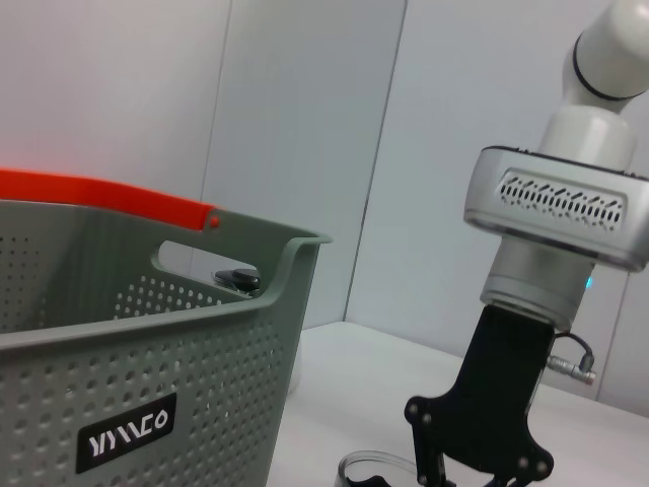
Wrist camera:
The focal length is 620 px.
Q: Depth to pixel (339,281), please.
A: Approximately 99.5 cm
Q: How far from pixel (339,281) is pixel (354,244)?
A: Approximately 6.7 cm
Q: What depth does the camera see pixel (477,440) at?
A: Approximately 39.8 cm
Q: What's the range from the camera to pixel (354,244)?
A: Approximately 100.9 cm
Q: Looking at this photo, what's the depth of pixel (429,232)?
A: Approximately 96.7 cm
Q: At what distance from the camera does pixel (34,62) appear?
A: Approximately 48.4 cm
